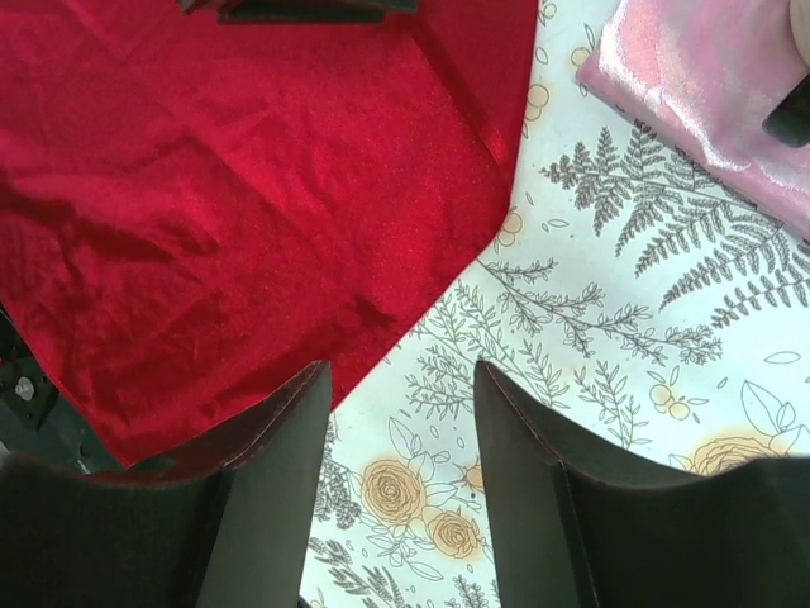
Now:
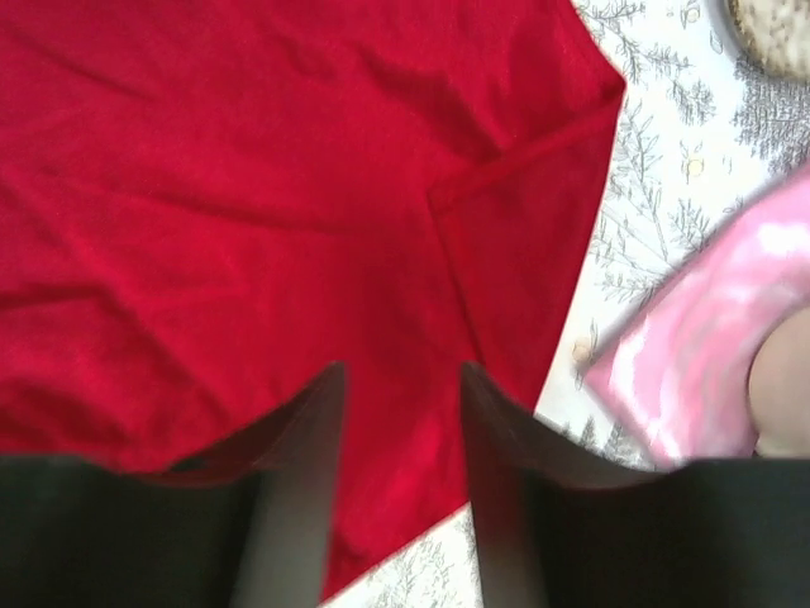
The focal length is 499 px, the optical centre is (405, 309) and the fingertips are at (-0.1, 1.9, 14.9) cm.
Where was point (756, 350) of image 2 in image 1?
out of view
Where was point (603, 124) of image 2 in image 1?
out of view
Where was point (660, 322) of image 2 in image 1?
out of view
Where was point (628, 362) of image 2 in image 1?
[612, 37]
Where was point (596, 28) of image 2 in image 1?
out of view
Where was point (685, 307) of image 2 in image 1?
out of view
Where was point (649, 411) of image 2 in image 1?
[647, 79]
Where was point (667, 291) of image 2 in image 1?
out of view
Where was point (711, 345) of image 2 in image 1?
out of view
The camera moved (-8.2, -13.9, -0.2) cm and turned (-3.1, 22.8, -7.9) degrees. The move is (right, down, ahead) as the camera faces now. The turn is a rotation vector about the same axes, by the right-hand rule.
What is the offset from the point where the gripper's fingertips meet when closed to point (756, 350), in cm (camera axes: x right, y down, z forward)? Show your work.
Match in image 1: out of view, so can't triangulate
Depth by eye: about 22.5 cm
Right of the camera: about 16.0 cm
Down from the camera: about 1.9 cm
Offset = (right, down, depth) - fingertips = (16.0, 1.9, 22.5) - (-0.1, 1.9, 14.9) = (16.1, 0.0, 7.6) cm
Between the fingers? no
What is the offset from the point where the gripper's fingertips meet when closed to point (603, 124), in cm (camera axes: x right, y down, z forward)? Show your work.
Match in image 1: out of view, so can't triangulate
Depth by eye: about 21.2 cm
Right of the camera = (x - centre x) * depth / focal length = (603 - 405) * 21.2 / 499 = 8.4 cm
Down from the camera = (y - centre y) * depth / focal length = (124 - 309) * 21.2 / 499 = -7.9 cm
Offset = (right, down, depth) - fingertips = (8.4, -7.9, 21.2) - (-0.1, 1.9, 14.9) = (8.5, -9.8, 6.3) cm
Between the fingers? no
